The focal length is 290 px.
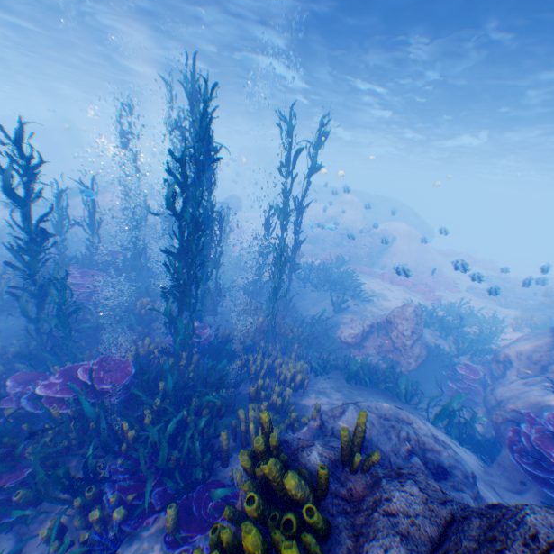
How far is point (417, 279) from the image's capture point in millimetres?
23862

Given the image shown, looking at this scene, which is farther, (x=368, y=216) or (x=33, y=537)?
(x=368, y=216)

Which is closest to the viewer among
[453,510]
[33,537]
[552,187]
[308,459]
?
[453,510]

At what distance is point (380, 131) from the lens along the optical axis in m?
30.7

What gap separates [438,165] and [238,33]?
1716 inches

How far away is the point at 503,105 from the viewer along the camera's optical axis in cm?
1872

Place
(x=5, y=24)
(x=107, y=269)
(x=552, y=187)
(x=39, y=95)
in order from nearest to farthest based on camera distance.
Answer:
(x=107, y=269), (x=5, y=24), (x=39, y=95), (x=552, y=187)

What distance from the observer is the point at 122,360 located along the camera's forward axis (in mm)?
6406

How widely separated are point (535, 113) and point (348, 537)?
26625 millimetres

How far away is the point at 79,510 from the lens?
15.2 feet

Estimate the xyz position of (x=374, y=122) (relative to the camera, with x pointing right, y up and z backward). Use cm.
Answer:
(917, 1464, -2726)

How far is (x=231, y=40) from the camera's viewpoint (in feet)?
50.4

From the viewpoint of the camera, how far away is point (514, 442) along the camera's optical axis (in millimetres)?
5926

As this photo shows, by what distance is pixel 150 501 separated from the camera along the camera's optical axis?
4874 millimetres

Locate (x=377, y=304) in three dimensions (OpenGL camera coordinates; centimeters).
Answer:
(553, -149, -1594)

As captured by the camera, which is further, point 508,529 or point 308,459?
point 308,459

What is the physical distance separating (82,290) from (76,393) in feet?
17.6

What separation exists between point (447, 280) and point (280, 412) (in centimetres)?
2250

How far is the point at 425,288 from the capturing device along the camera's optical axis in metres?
19.3

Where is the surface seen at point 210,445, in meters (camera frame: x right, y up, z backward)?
(-1.32, -3.32, -5.69)

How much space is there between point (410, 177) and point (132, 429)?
8436cm

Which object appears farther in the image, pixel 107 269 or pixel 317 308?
pixel 317 308

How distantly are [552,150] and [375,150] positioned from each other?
20.3 m
